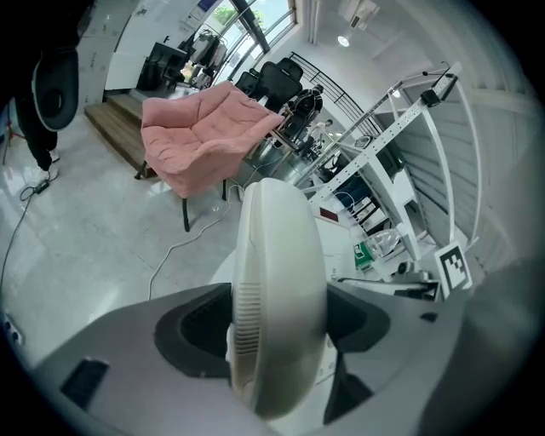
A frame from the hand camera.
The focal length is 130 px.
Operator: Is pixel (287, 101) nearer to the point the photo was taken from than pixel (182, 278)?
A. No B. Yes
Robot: A
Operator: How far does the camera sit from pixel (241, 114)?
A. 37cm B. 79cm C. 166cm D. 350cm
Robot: B
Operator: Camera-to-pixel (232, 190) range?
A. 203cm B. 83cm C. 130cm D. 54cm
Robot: C
